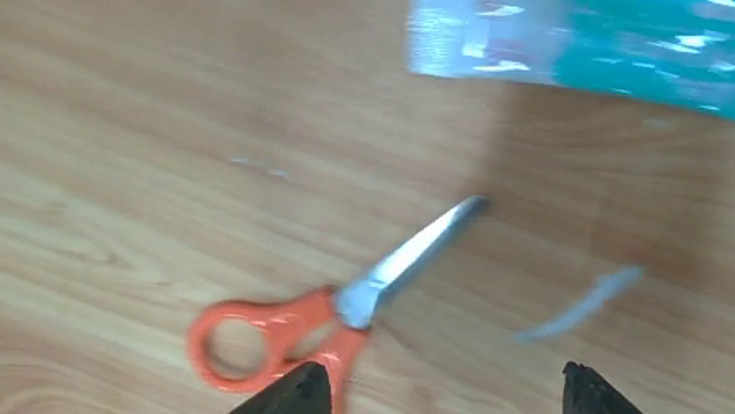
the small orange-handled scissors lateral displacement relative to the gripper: 38 millimetres to the left.
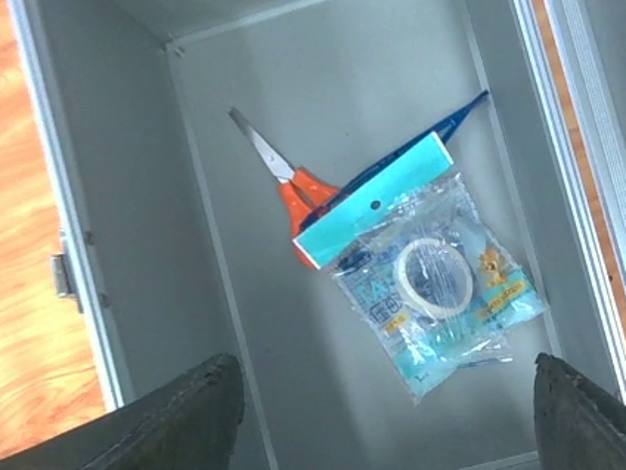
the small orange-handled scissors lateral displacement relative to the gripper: 46 millimetres to the left.
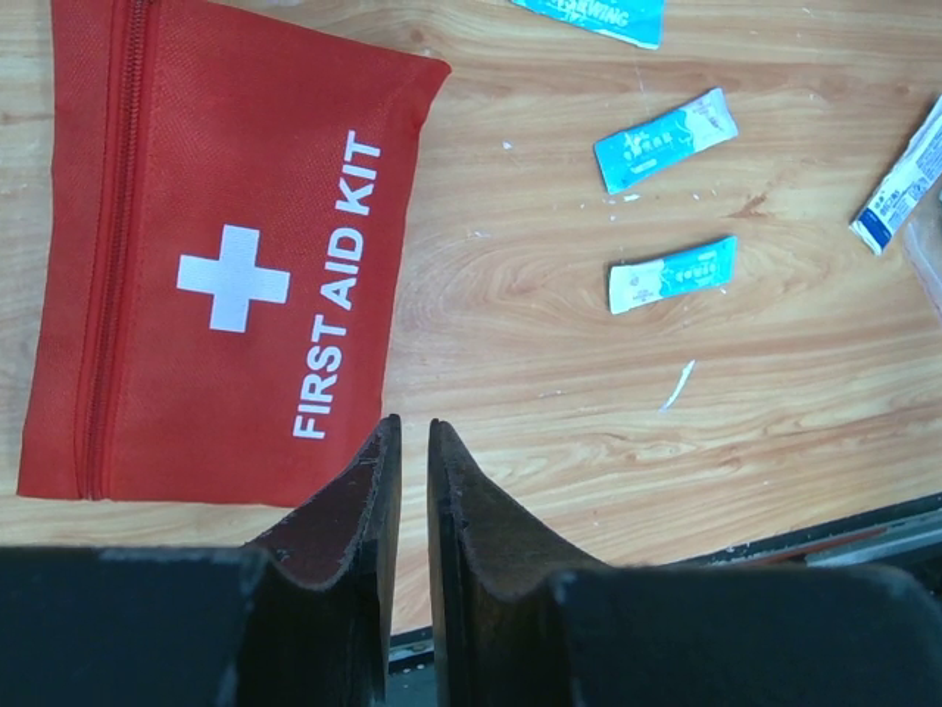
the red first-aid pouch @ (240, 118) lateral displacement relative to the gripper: 57 millimetres to the left.
